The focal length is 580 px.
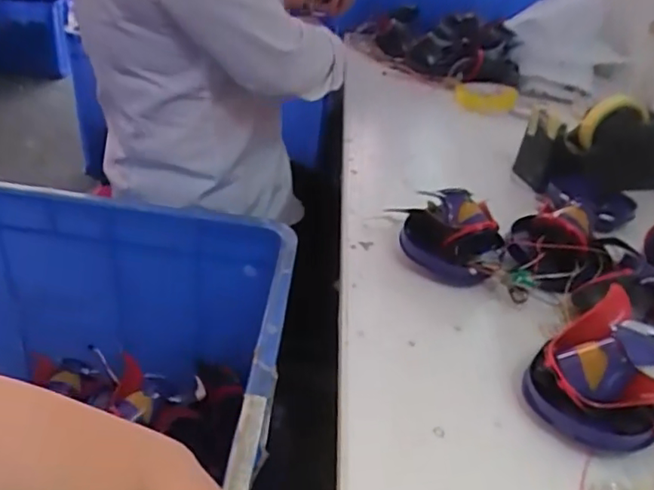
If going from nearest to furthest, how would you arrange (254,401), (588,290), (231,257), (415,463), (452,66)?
(415,463), (254,401), (588,290), (231,257), (452,66)

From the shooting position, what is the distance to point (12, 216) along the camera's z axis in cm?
68.0

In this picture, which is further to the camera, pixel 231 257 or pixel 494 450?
pixel 231 257

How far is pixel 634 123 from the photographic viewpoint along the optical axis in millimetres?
781

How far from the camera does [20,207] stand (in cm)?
67.2

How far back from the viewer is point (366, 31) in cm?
140.6

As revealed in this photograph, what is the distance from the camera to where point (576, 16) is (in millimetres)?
1248

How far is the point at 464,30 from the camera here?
4.425 ft

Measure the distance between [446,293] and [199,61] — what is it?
17.07 inches

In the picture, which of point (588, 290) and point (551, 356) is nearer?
point (551, 356)

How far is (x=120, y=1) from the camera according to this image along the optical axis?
2.331 feet

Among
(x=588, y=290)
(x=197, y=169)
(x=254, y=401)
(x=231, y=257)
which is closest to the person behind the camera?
(x=254, y=401)

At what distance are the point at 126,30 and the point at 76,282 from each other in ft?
1.06

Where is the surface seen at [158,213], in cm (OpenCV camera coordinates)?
(-19.6, -3.6, 67.5)

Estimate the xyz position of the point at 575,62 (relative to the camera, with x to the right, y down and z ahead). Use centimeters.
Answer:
(53.6, -39.4, 124.1)

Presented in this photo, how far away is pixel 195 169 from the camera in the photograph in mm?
852

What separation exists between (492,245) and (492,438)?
0.776ft

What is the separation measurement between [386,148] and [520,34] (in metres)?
0.61

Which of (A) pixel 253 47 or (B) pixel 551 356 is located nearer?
(B) pixel 551 356

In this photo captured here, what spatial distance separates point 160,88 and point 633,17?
1.01 m

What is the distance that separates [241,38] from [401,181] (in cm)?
27.7

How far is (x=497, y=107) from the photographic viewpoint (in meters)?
1.05

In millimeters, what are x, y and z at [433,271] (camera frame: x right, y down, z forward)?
(110, 28, 599)
